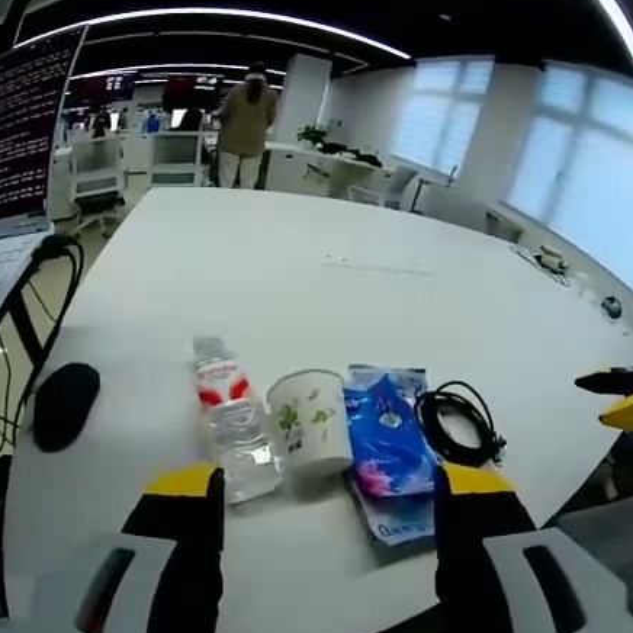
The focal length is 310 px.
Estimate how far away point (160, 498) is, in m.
0.077
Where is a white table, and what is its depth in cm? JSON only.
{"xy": [336, 266], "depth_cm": 60.8}
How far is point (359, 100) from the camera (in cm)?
437.1
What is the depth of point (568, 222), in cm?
189.4
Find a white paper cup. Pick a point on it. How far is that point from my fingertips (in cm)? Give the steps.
Where the fingertips would meet: at (324, 454), depth ≈ 12.4 cm
White paper cup: at (312, 418), depth ≈ 23.5 cm
Forward = object depth - fingertip depth = 23.5 - 12.4 = 11.1 cm
Right of the fingertips ≈ -1.1 cm
Down from the fingertips ≈ 1.4 cm
Distance = √(forward² + right² + down²) = √(11.1² + (-1.1)² + 1.4²) = 11.2 cm
